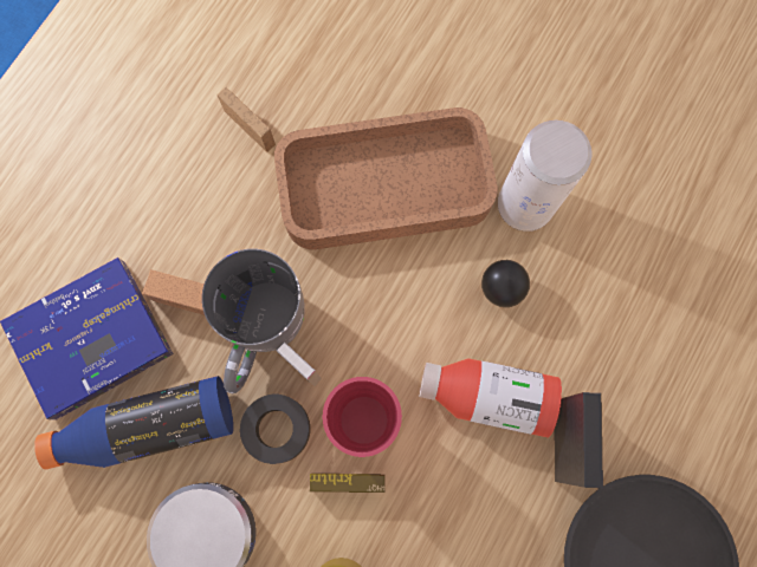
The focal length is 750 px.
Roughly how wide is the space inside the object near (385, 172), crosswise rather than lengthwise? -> About 87 mm
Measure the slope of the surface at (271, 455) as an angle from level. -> About 0°
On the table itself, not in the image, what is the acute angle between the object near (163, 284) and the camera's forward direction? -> About 75°
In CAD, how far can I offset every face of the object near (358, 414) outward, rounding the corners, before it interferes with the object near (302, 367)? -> About 22 mm
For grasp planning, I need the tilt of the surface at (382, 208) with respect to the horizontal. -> About 0°
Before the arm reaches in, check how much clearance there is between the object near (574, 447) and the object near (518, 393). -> About 6 mm
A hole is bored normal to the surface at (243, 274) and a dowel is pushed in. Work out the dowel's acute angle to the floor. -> About 5°
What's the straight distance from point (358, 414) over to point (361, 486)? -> About 62 mm
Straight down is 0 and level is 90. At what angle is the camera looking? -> About 12°
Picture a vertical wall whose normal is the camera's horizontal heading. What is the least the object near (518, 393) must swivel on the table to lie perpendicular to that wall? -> About 78°
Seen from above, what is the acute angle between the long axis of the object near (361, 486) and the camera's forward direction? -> About 89°
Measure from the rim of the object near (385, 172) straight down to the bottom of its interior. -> About 27 mm
